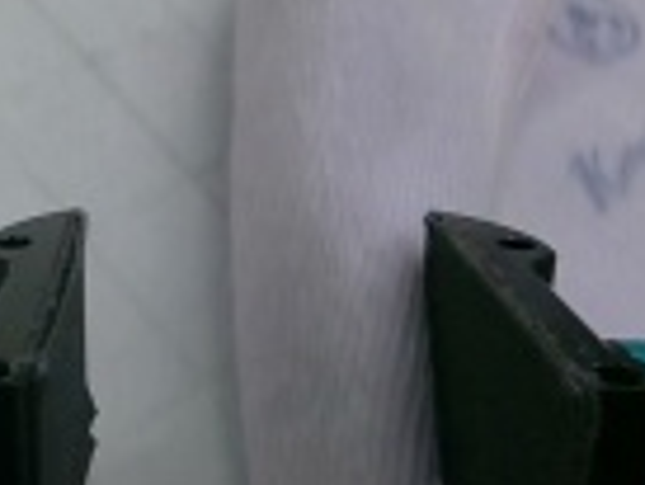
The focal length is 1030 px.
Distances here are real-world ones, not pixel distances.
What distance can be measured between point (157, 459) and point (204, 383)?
10 mm

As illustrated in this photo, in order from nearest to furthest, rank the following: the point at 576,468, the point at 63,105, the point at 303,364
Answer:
the point at 576,468
the point at 303,364
the point at 63,105

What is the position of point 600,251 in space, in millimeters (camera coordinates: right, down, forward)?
(40, 1, 160)

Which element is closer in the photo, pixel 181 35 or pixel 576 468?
pixel 576 468

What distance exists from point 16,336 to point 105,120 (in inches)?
2.88

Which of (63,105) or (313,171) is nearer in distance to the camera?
(313,171)

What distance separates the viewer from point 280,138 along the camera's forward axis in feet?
0.394

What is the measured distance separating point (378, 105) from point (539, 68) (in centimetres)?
6.2

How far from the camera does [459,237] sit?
101 mm

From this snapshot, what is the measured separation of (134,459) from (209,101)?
0.059 metres

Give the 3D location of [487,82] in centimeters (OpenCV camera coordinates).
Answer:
(2.4, -2.4, 15.9)

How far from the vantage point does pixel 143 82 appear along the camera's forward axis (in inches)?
5.82

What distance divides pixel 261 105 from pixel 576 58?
0.283ft

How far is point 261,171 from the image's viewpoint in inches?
4.63

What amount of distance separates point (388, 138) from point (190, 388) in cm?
4.0

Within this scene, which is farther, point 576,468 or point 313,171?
point 313,171

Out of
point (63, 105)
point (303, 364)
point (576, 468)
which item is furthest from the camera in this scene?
point (63, 105)

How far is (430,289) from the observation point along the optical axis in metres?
0.106

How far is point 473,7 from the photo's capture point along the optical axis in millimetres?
168

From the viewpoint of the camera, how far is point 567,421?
76 millimetres

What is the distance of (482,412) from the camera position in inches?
3.53

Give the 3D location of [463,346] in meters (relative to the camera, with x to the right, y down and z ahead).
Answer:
(0.012, 0.009, 0.095)

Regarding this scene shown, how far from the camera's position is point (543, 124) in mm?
176
